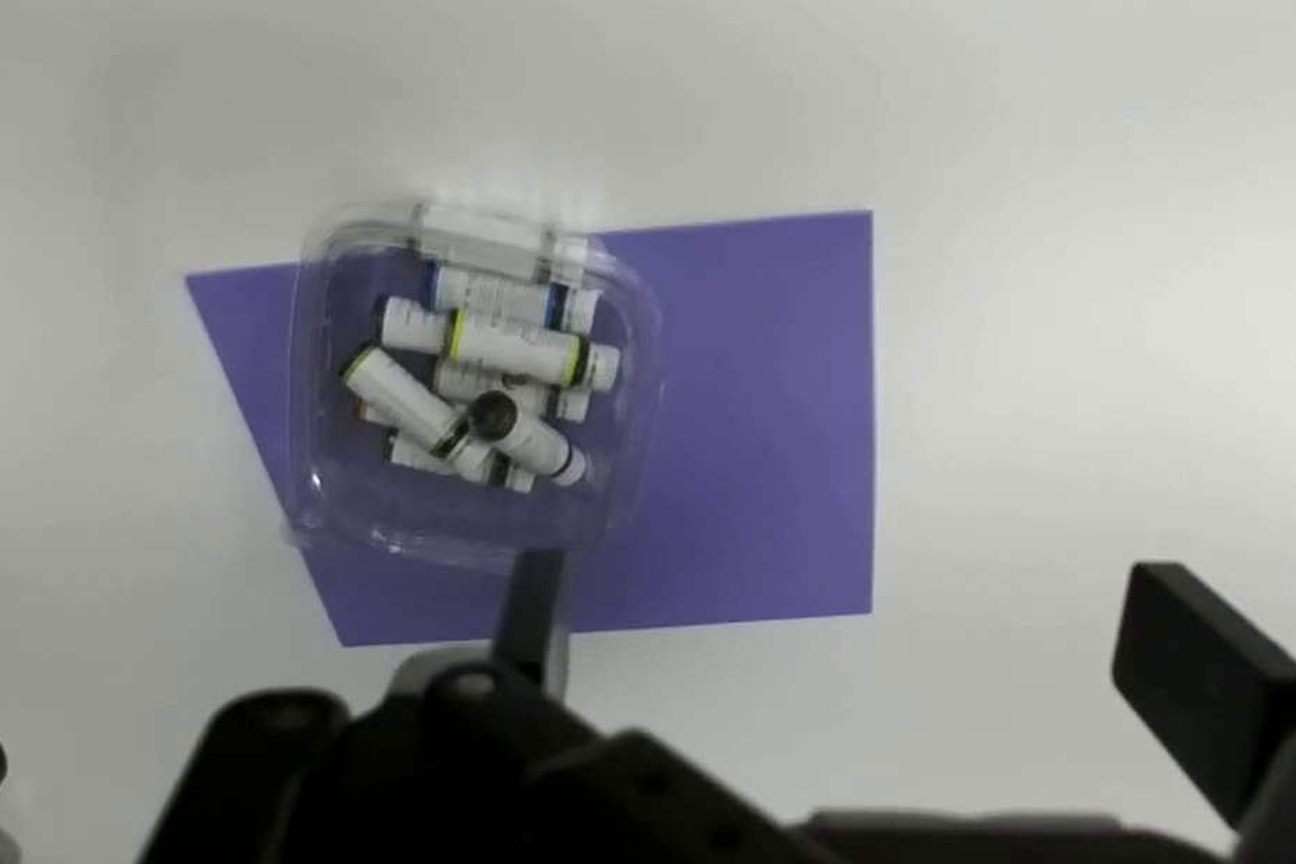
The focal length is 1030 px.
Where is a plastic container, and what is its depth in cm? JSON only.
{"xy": [403, 517], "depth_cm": 58.1}
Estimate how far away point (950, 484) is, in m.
0.563
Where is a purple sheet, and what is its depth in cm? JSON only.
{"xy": [763, 414], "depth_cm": 53.5}
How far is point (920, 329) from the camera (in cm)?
50.4
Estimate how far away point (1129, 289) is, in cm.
48.9
